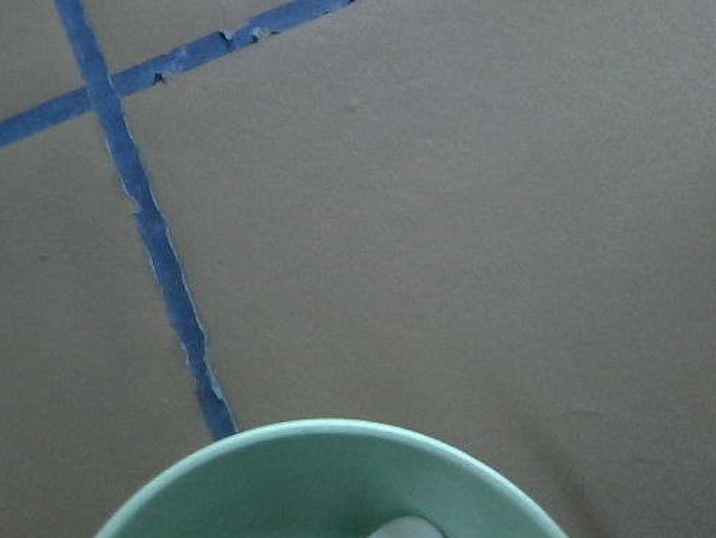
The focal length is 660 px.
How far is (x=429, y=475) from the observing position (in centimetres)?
16.7

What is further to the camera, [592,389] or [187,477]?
[592,389]

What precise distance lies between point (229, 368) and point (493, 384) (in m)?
0.085

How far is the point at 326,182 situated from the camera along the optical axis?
22.4 centimetres

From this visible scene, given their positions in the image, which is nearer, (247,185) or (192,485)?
(192,485)

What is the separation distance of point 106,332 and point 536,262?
0.143 meters

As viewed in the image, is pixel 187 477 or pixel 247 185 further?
pixel 247 185

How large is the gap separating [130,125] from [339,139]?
74 mm

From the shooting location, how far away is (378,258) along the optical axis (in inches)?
8.64

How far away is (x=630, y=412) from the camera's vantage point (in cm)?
21.0

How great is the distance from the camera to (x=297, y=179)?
8.85 inches

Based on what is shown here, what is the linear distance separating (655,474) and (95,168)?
0.680 ft

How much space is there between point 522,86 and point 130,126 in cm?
13.7

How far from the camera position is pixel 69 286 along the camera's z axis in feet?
0.718

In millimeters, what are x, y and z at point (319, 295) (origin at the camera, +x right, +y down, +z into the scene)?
(-13, 9, 217)

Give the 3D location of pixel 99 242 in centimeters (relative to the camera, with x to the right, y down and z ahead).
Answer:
(-8.8, -0.9, 22.1)

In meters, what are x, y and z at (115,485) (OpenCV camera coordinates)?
(-0.077, 0.069, 0.207)

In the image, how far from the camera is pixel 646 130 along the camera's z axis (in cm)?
22.6

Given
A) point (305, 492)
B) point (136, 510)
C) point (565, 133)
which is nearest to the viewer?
point (136, 510)

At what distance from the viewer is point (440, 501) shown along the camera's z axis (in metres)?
0.173

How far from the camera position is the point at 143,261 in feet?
0.722

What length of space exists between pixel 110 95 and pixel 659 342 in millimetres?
203

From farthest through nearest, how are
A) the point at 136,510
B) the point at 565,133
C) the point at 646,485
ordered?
the point at 565,133
the point at 646,485
the point at 136,510
